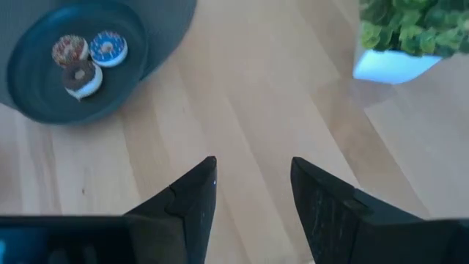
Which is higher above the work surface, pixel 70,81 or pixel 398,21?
Pixel 398,21.
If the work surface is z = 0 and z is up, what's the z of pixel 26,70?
About 0.021 m.
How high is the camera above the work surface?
About 0.269 m.
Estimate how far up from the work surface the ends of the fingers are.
About 0.159 m.
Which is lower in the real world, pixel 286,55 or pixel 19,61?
Pixel 286,55.
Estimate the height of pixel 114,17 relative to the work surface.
About 0.018 m.
